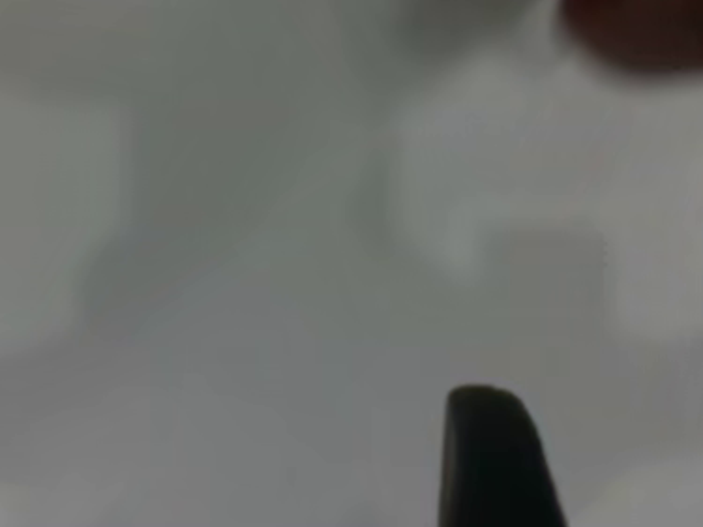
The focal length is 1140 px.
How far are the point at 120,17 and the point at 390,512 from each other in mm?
118

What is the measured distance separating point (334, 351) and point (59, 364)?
0.186ft

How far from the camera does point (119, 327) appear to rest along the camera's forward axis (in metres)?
0.23

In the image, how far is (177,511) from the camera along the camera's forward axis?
0.24 meters

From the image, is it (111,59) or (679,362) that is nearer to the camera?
(111,59)

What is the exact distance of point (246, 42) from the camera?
221mm

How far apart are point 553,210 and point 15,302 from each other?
111 mm

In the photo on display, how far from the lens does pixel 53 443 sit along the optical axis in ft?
0.78

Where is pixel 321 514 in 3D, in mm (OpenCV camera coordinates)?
(-7, 53, 248)

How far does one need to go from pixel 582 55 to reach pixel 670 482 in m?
0.09

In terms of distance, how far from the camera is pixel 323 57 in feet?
0.73

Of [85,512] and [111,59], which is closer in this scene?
[111,59]

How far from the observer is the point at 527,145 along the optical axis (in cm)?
23.2

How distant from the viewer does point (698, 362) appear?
0.25 m

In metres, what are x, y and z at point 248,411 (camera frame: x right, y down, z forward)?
(-0.022, 0.031, 0.240)

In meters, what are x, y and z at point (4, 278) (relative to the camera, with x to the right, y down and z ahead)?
(-0.070, 0.003, 0.228)

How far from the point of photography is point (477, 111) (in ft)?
0.75

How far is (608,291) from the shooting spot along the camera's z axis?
24.1 cm

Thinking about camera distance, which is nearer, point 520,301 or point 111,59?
point 111,59

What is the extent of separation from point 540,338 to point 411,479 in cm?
4.1

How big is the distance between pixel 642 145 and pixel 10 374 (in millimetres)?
136
